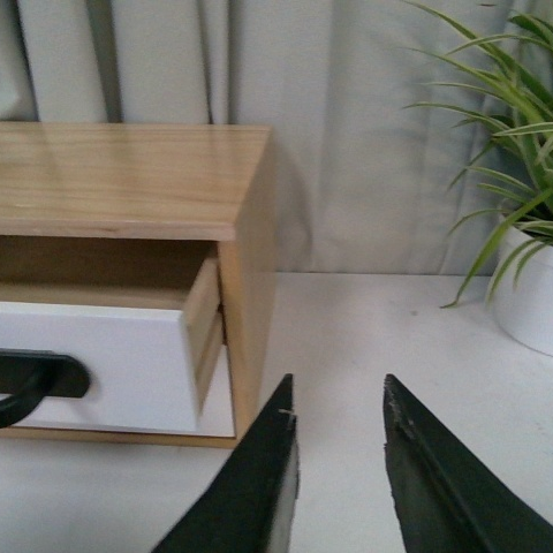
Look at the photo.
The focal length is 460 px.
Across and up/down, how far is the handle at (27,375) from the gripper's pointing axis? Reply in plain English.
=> To center the handle at (27,375) on the tool axis, the gripper moves 141 millimetres to the left and 85 millimetres down.
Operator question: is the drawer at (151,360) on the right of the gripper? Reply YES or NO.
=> NO
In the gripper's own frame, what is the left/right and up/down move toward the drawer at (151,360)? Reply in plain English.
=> The sideways and vertical offset from the gripper's axis to the drawer at (151,360) is 78 millimetres to the left and 77 millimetres down.
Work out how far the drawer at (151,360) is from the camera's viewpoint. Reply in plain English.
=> The camera is separated from the drawer at (151,360) by 227 millimetres.
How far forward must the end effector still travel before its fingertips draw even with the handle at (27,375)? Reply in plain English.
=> Depth-wise, along the approach, the handle at (27,375) lies in front of the fingers by 99 millimetres.
